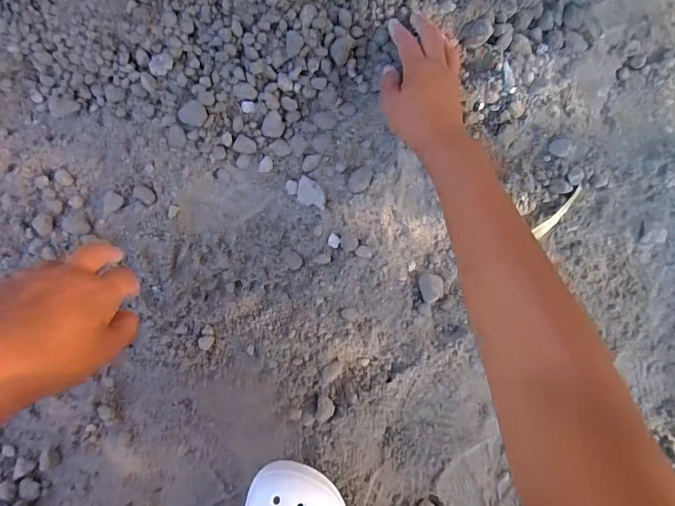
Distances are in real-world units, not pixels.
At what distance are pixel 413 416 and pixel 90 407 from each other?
0.344 m

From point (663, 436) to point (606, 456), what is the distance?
47.0cm

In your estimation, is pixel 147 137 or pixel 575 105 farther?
pixel 575 105

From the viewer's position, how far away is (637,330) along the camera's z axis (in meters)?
0.556

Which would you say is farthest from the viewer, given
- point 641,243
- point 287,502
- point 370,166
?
point 641,243

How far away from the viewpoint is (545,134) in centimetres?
51.8

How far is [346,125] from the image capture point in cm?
46.9

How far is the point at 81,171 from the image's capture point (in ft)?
1.388

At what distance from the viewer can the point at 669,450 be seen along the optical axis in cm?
56.5

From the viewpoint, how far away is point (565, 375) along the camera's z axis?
26.5 cm

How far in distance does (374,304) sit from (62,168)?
35.0cm

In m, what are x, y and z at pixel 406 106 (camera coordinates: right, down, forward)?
(0.066, -0.141, 0.409)

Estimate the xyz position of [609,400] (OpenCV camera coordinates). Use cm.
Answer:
(15.7, 8.5, 24.9)

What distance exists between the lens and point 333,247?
0.467 meters

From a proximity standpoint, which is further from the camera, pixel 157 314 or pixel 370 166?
pixel 370 166

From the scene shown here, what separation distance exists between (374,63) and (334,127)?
0.271 ft

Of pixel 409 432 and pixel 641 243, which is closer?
pixel 409 432

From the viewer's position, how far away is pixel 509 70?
0.489 metres

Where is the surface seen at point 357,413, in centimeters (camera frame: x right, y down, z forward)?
(2.1, 17.4, 46.3)

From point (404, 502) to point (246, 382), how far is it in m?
0.220

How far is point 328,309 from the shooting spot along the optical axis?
18.35 inches

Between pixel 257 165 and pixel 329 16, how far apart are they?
17.1cm

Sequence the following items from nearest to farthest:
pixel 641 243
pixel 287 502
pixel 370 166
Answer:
1. pixel 287 502
2. pixel 370 166
3. pixel 641 243
